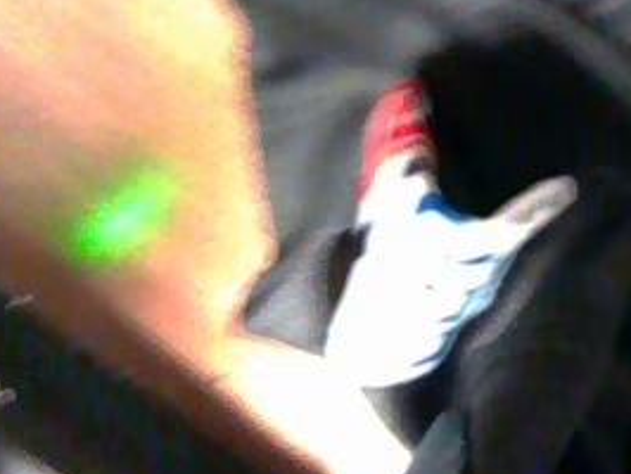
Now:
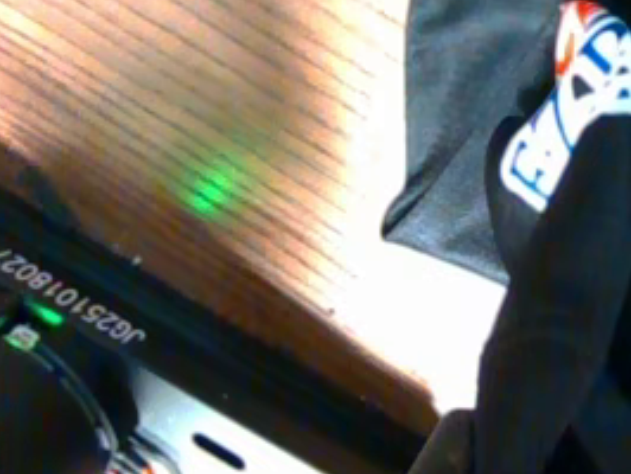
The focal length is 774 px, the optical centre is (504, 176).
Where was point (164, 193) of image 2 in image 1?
[35, 235]
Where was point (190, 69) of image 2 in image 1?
[31, 106]
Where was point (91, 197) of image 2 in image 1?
out of view
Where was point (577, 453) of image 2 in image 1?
on the gripper
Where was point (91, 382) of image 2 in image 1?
out of view
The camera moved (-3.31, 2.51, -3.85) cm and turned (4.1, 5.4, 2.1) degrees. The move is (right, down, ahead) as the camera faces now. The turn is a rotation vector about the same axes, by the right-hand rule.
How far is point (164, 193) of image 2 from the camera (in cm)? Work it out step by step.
Same point in image 1: (35, 235)
Lens distortion: small
With the camera's turn undone = (35, 235) rotated by (-4.1, -5.4, -2.1) degrees = (-72, 317)
Disparity in x = -72 − 164 = -236 px
Pixels from centre = -72 − 504 = -576 px
Depth = (focal length × move right − pixels from centre × move ahead) ÷ disparity = (774 × (-3.31) − (-576) × (-3.85)) ÷ (-236) = (-2561.94 − 2217.6) ÷ (-236) = -4779.54 ÷ (-236) = 20.3 cm
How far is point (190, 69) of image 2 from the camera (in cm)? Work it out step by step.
Same point in image 1: (31, 106)
Lens distortion: small
With the camera's turn undone = (31, 106) rotated by (-4.1, -5.4, -2.1) degrees = (-75, 179)
Disparity in x = -75 − 190 = -265 px
Pixels from centre = -75 − 504 = -579 px
Depth = (focal length × move right − pixels from centre × move ahead) ÷ disparity = (774 × (-3.31) − (-579) × (-3.85)) ÷ (-265) = (-2561.94 − 2229.15) ÷ (-265) = -4791.09 ÷ (-265) = 18.1 cm
